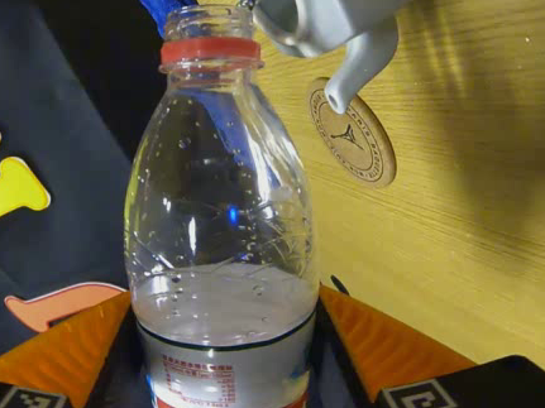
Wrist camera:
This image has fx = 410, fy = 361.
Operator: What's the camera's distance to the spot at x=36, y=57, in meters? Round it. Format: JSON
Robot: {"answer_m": 0.48}
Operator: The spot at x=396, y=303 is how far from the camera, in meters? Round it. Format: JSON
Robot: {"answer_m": 0.58}
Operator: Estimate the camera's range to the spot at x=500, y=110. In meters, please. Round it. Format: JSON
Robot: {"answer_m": 0.19}
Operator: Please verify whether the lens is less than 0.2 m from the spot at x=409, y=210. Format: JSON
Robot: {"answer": false}
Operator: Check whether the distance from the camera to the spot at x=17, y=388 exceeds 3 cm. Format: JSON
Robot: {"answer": true}
